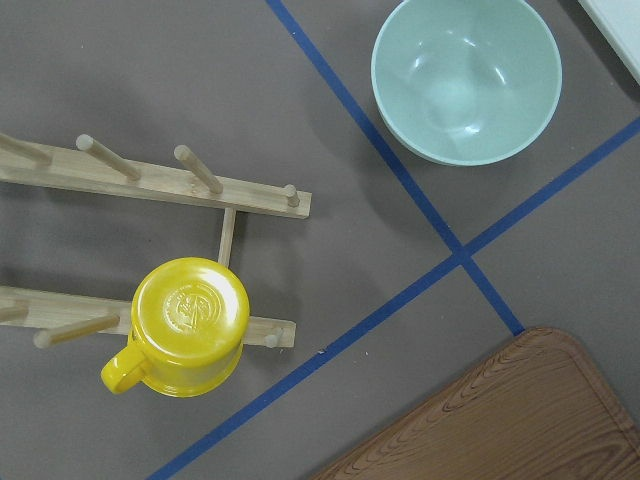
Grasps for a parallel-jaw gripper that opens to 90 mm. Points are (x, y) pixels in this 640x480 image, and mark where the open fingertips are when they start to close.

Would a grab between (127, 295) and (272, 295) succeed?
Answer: Yes

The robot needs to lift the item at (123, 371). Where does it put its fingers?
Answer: [[124, 307], [251, 364]]

